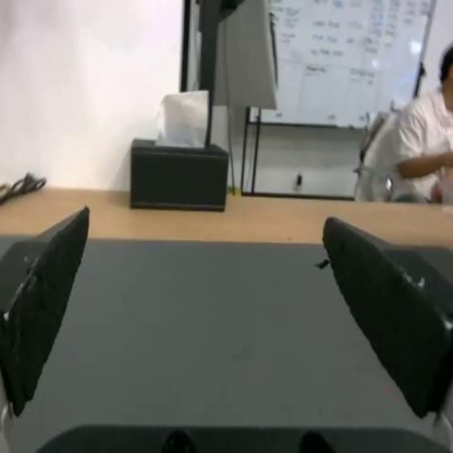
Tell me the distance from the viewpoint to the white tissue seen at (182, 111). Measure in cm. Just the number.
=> 62.5
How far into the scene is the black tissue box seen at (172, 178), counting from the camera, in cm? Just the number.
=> 63.9
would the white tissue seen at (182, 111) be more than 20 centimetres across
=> no
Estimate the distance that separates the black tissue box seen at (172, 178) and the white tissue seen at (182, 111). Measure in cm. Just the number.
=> 10.5
